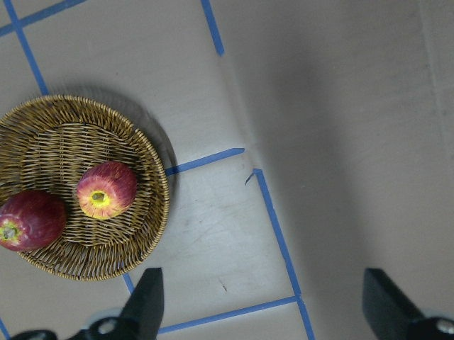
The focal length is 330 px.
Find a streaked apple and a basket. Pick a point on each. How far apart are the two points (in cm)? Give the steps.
Streaked apple: at (108, 187), depth ≈ 38.1 cm
Basket: at (55, 136), depth ≈ 43.8 cm
Gap across the image ≈ 11.1 cm
Depth gap = 43.8 - 38.1 = 5.7 cm
Distance = √(gap across the image² + depth gap²) = √(11.1² + 5.7²) = 12.5 cm
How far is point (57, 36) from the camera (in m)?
0.407
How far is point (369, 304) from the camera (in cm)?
13.1
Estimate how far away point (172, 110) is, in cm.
42.4
